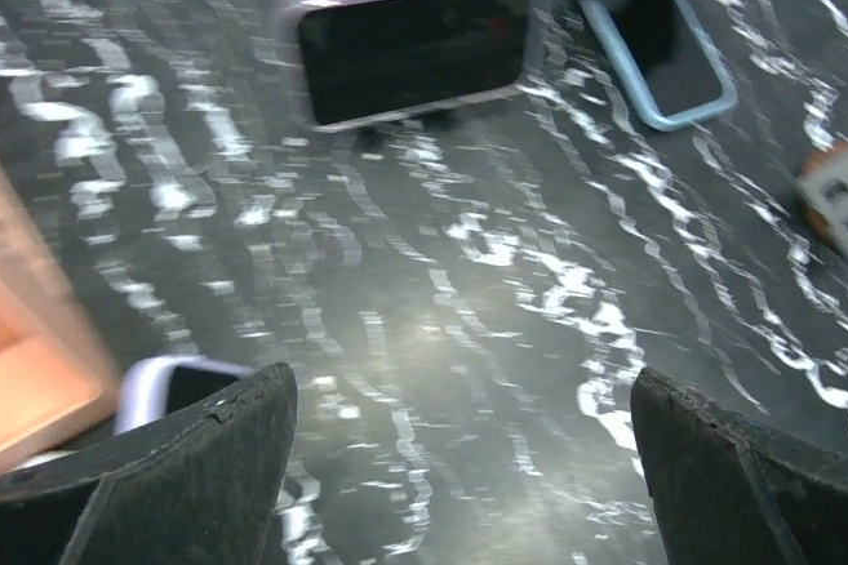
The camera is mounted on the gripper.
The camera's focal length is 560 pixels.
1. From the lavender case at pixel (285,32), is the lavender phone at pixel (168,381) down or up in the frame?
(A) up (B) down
(B) down
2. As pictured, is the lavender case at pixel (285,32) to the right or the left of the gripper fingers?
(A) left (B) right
(A) left
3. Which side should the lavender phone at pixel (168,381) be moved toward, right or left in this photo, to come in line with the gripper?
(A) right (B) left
(A) right
